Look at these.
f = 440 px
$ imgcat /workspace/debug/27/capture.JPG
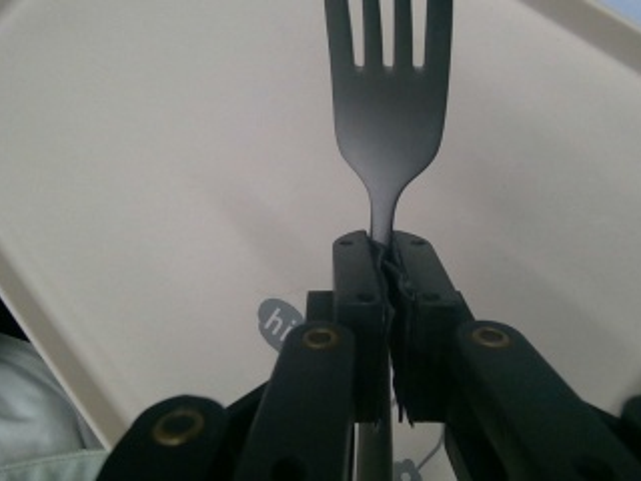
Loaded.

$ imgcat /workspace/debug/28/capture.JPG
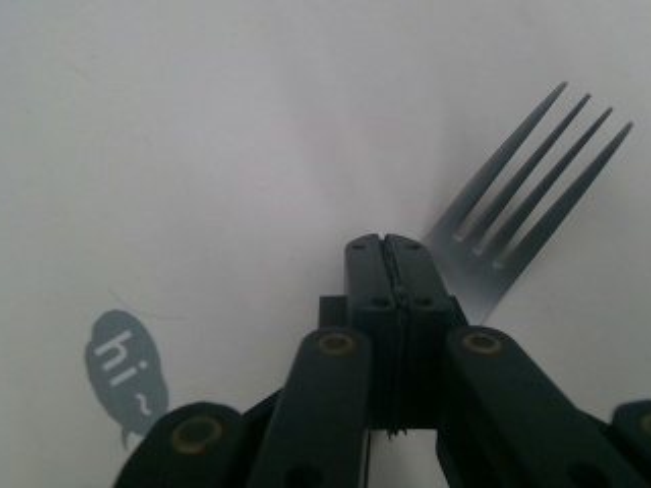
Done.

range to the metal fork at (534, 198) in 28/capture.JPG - 113 mm
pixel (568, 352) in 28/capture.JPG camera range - 108 mm
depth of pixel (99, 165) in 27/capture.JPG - 227 mm
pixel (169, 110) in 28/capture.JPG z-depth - 123 mm
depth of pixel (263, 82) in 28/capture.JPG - 122 mm
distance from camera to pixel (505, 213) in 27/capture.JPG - 172 mm
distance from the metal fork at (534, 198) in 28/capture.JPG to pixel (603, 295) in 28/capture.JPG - 30 mm
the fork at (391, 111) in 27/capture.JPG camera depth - 97 mm
